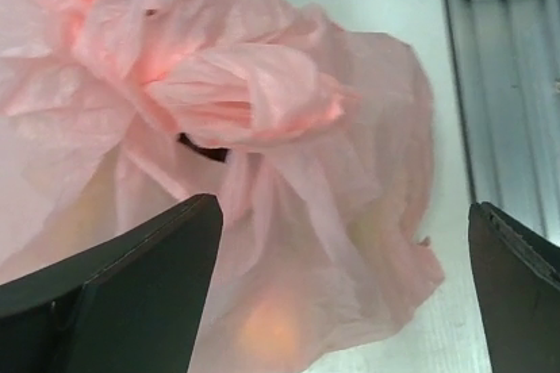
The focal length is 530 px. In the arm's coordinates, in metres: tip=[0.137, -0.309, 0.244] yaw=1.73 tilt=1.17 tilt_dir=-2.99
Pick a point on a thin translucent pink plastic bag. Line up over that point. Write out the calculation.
Thin translucent pink plastic bag: pixel (72, 69)
Spot straight below the gripper: (346, 241)
Error right in the image ≈ -0.098 m
Error up in the image ≈ 0.054 m
Image right, in the arm's axes = (cos(yaw), sin(yaw)) = (cos(1.73), sin(1.73)) = (-0.159, 0.987)
Image up, in the arm's axes = (-sin(yaw), cos(yaw)) = (-0.987, -0.159)
Move = error right × image right + error up × image up = -0.098 × (-0.159, 0.987) + 0.054 × (-0.987, -0.159) = (-0.038, -0.105) m
New position = tip + move = (0.137, -0.309) + (-0.038, -0.105) = (0.099, -0.414) m
Distance to move = √((-0.038)² + (-0.105)²) = 0.112 m
Lined up before moving (within 0.02 m)? 0.112 ≥ 0.02, so no
